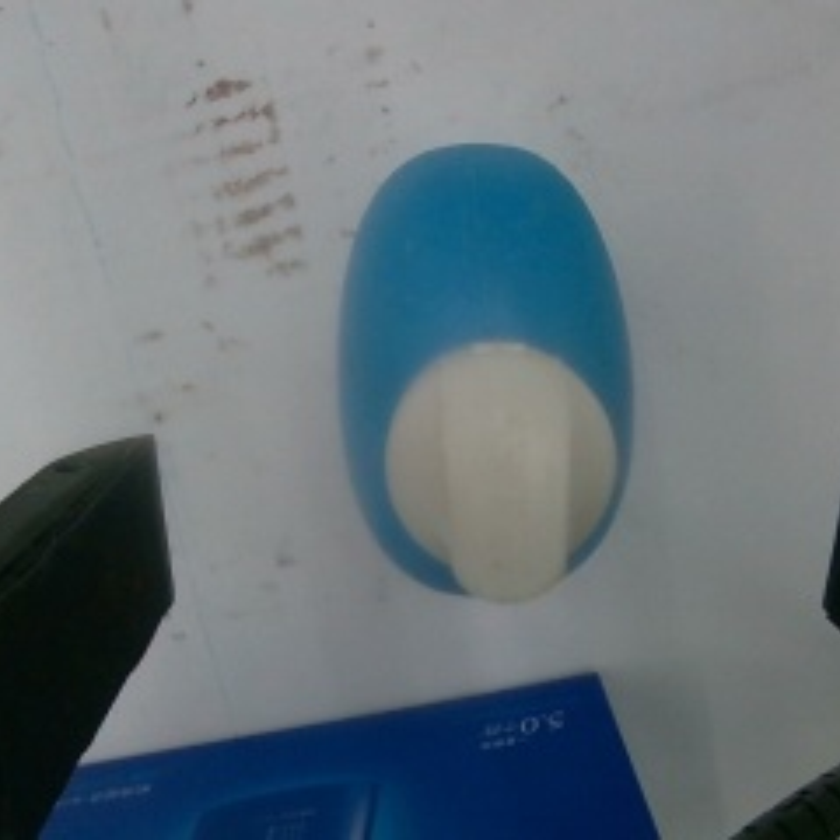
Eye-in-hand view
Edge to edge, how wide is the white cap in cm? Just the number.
3.1
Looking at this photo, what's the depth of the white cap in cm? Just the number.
9.8
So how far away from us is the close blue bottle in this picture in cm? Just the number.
10.8
